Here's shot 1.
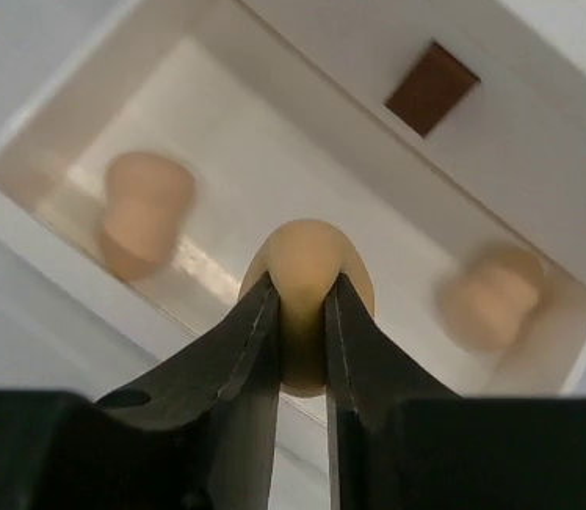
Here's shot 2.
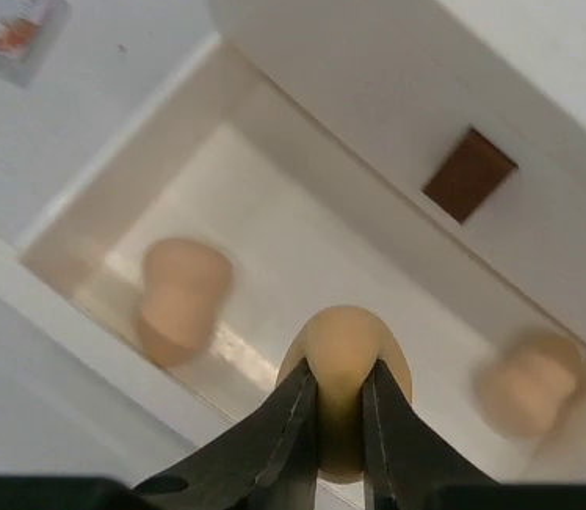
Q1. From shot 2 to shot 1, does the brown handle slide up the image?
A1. yes

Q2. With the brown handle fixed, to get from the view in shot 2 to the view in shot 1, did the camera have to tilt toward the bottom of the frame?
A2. yes

